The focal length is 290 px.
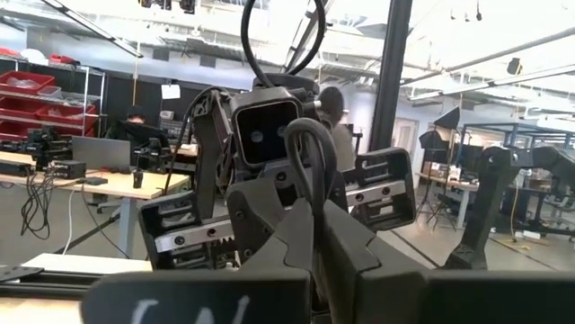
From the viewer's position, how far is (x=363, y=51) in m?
4.476

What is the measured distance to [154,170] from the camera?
2.245 meters

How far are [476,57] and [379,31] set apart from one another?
1538 millimetres

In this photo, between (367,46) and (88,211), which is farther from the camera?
(367,46)

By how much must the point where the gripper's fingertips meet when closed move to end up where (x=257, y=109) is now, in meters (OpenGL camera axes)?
(-0.032, 0.056, -0.085)

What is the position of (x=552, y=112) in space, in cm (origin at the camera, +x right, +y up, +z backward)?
(412.0, 82.5, -452.3)

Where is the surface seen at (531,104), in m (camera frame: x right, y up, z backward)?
(3.869, 0.956, -4.609)

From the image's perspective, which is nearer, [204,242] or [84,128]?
[204,242]

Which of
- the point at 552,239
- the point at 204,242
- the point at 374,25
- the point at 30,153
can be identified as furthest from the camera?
the point at 552,239

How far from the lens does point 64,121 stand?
4128 millimetres

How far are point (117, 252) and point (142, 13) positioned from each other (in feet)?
12.056

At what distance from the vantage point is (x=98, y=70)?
14.388 feet

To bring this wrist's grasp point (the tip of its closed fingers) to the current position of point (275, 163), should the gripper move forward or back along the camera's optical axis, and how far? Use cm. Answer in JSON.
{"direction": "forward", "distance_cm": 8.9}

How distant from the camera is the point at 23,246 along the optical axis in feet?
7.961

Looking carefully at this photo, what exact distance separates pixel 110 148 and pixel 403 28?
7.043 feet

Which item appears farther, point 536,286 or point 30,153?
point 30,153

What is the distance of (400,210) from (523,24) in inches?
180.89

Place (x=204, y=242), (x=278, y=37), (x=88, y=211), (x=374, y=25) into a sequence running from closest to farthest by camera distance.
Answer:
(x=204, y=242) < (x=88, y=211) < (x=374, y=25) < (x=278, y=37)

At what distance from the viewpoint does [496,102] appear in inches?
187.68

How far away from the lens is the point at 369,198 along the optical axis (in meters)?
0.203

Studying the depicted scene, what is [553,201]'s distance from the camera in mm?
4382

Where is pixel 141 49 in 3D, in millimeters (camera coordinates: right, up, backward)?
(-2383, 1851, -4630)

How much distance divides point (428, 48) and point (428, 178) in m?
2.094

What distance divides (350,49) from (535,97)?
3.057m

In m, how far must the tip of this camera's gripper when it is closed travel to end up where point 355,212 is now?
0.107

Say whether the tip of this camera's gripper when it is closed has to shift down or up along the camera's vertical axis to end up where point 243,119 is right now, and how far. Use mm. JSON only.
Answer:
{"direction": "up", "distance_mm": 49}

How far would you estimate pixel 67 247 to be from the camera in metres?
2.374
